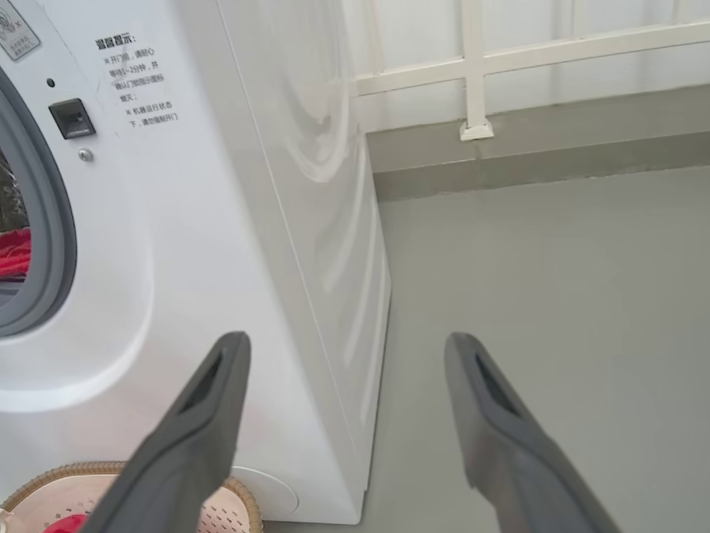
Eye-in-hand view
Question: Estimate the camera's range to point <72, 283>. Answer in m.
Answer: Roughly 0.388 m.

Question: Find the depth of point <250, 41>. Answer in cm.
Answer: Roughly 33.5 cm.

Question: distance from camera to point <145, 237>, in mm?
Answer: Roughly 330 mm.

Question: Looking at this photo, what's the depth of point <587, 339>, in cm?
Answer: Roughly 72.8 cm.

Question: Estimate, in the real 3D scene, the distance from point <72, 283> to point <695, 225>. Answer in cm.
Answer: Roughly 99.4 cm.

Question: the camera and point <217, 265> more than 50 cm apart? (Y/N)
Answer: N.

